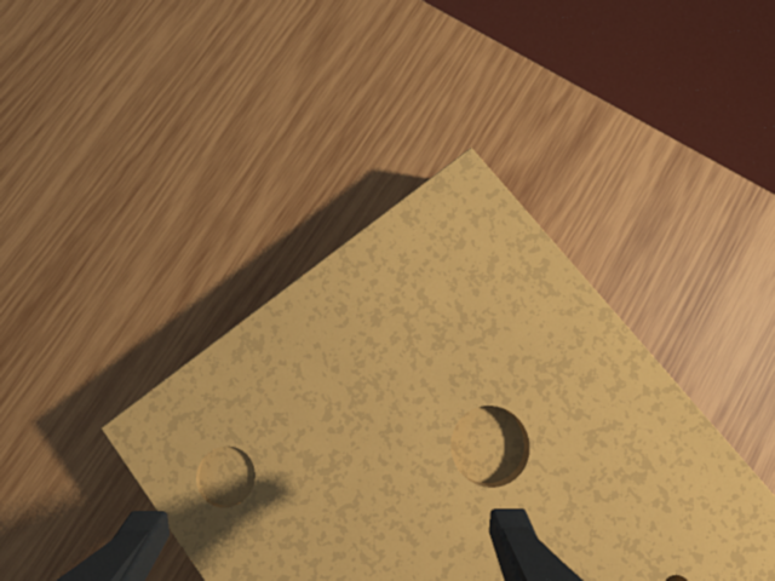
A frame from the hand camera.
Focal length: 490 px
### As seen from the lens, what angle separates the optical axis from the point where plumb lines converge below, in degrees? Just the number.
9

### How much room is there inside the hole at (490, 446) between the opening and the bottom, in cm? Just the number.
0.8

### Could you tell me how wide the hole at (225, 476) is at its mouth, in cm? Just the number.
2.3

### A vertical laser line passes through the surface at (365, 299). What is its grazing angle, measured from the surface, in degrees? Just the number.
90

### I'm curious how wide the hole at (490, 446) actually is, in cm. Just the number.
3.1

